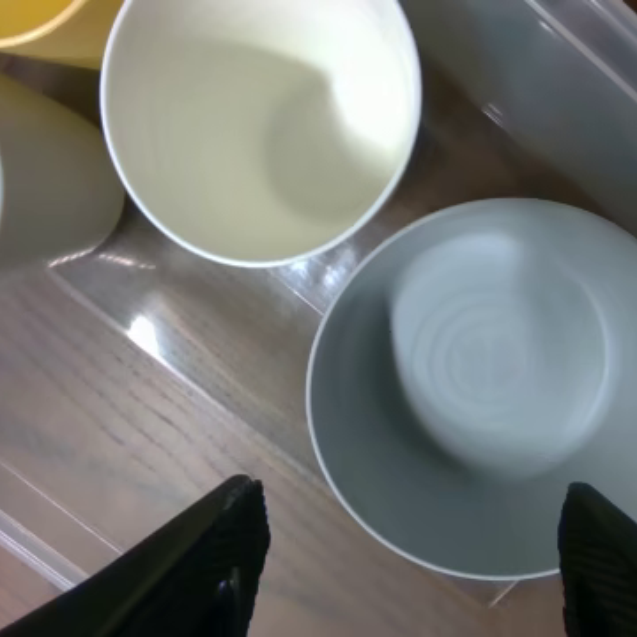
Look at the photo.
Prompt: lateral/vertical alignment correction for the white cup at x=262, y=89
Give it in millimeters.
Response: I'd say 51 millimeters to the left and 60 millimeters up.

Prompt: The pale grey bowl at x=510, y=377 — left of the gripper or not? (yes/no)
Response: No.

Prompt: Robot: what's my move to the yellow cup at x=50, y=29 in my own frame, on all axes? Give it in millimeters.
Response: The move is 80 millimeters to the left, 77 millimeters up and 71 millimeters forward.

Prompt: I want to know how far the white cup at x=262, y=89 is from the camera. Give it in millimeters.
Response: 200 millimeters.

Prompt: How far is the pale grey bowl at x=510, y=377 beyond where the jaws currently end, along the gripper axis? Give it in millimeters.
Response: 126 millimeters or so.

